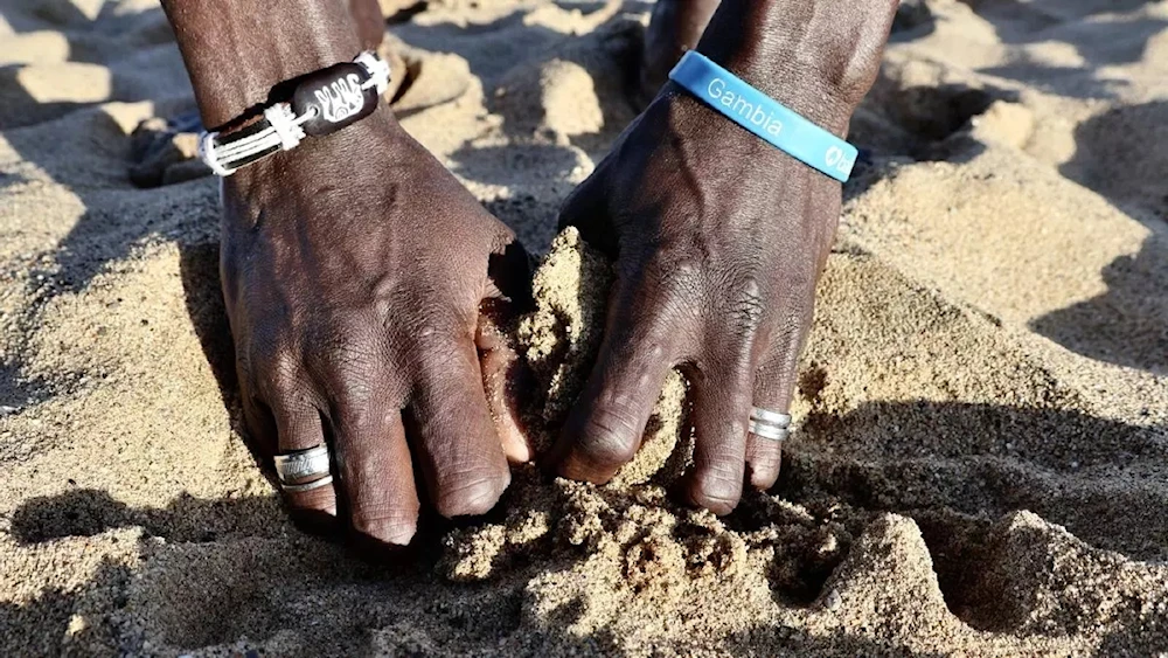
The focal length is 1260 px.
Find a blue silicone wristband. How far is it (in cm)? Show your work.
Location: (765, 116)
Edge pixels: (679, 64), (849, 167)
Apparent size = sqrt((849 - 679)**2 + (167 - 64)**2) = 199 px
Actual size ~ 6.5 cm
Depth = focal length * actual size / apparent size = 1260 * 6.5 / 199 = 41.2 cm
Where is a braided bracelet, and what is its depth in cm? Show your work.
Location: (301, 115)
Edge pixels: (203, 161), (388, 68)
Apparent size = sqrt((388 - 203)**2 + (161 - 68)**2) = 207 px
Actual size ~ 6.8 cm
Depth = focal length * actual size / apparent size = 1260 * 6.8 / 207 = 41.4 cm
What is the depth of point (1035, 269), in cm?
53.3
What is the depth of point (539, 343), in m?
0.389
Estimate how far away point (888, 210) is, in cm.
54.3
